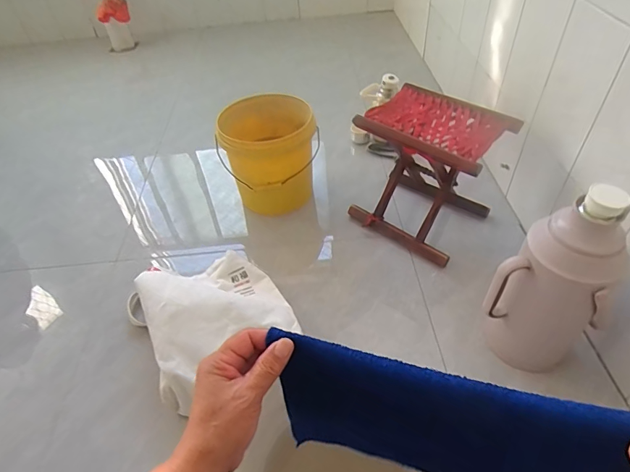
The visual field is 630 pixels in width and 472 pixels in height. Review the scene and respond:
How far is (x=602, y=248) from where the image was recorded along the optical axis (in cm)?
61.7

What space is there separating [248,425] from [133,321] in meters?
0.73

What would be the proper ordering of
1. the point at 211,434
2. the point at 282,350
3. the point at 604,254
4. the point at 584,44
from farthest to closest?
the point at 584,44 → the point at 604,254 → the point at 282,350 → the point at 211,434

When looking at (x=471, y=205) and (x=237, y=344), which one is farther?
(x=471, y=205)

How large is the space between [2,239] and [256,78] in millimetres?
1245

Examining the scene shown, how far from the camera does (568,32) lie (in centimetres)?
85.4

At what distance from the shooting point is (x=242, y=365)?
0.34m

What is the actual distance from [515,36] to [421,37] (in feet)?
3.08

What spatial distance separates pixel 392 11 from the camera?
2.33 m

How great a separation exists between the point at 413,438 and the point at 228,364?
176 millimetres

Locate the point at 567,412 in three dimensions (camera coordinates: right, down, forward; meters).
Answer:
(0.173, 0.121, 0.278)

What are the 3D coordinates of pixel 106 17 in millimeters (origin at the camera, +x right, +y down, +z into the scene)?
(-1000, -1048, 1943)

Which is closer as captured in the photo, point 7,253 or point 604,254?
point 604,254

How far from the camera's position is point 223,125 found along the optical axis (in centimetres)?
109.6

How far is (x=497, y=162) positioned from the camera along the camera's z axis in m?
1.21

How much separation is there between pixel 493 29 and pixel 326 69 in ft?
2.59

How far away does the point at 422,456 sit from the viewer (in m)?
0.37

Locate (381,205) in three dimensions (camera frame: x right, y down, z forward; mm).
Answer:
(181, -82, 1109)

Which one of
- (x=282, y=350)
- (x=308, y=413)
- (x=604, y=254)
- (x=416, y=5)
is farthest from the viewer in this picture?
(x=416, y=5)

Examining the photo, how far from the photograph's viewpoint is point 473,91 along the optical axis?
1337 mm

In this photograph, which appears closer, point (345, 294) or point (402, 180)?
point (345, 294)

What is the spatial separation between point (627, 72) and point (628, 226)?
0.887ft

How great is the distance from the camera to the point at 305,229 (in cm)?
113.7
